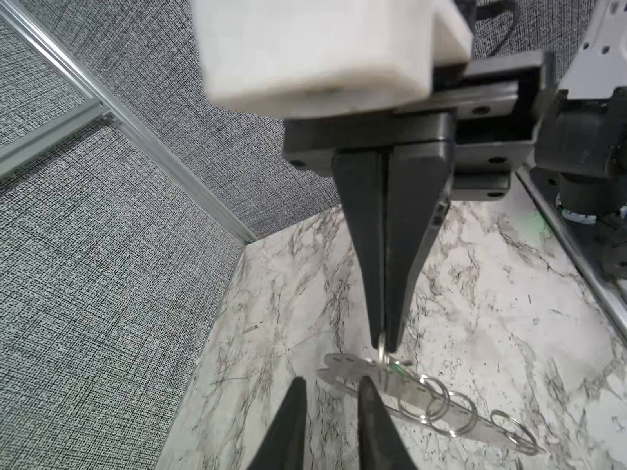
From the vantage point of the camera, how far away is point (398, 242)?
3.97 inches

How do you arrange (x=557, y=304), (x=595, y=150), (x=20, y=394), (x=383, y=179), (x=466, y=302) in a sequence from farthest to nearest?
(x=20, y=394) → (x=466, y=302) → (x=557, y=304) → (x=595, y=150) → (x=383, y=179)

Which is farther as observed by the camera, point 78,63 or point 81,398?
point 78,63

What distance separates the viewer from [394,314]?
0.11 meters

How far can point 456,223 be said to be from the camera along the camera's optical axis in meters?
0.43

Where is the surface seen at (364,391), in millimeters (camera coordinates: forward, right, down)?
(82, 16, 47)

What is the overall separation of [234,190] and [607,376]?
79.9 centimetres

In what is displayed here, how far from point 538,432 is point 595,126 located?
27.8 centimetres

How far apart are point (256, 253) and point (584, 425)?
693 millimetres

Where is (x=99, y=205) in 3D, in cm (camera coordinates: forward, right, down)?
(59.8, -45.8, -5.9)

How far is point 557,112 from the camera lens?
0.26 metres

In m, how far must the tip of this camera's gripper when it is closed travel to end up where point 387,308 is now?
0.04

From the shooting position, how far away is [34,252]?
1.616 feet

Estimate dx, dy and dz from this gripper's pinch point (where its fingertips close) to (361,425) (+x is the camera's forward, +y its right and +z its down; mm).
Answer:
(-17, 9, -1)

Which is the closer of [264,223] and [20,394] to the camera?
[20,394]

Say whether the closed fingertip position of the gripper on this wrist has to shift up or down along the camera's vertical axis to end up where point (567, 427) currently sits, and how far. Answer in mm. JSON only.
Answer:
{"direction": "down", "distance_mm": 112}

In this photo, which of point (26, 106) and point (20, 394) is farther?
point (26, 106)

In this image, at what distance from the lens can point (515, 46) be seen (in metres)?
0.48

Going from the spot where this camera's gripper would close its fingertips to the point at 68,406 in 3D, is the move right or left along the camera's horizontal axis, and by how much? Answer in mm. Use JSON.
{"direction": "left", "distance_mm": 420}

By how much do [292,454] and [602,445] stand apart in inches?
12.25

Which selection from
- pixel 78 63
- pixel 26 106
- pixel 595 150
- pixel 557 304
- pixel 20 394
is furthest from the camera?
pixel 78 63

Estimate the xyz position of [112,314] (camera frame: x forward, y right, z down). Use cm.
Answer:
(55.6, -40.7, 15.2)

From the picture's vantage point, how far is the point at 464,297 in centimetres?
35.0

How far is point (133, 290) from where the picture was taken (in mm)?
601

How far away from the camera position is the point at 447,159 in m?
0.09

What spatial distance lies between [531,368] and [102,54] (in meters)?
0.90

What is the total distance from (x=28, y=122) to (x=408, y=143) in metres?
0.74
